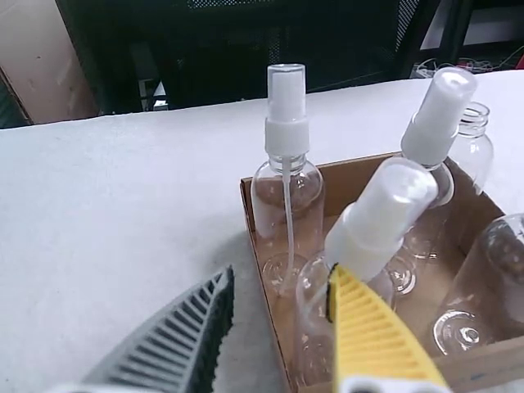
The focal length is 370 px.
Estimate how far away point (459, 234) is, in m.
0.27
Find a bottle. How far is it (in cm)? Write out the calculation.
Location: (288, 183)
Edge pixels: (253, 179), (322, 179)
Size in the image = 322 − 253 = 69 px
Actual size ≈ 4.1 cm
Distance from the camera = focal length × actual size ÷ size in the image = 370 × 4.1 ÷ 69 = 22.0 cm
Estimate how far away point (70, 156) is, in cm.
41.6
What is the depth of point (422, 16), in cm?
60.6
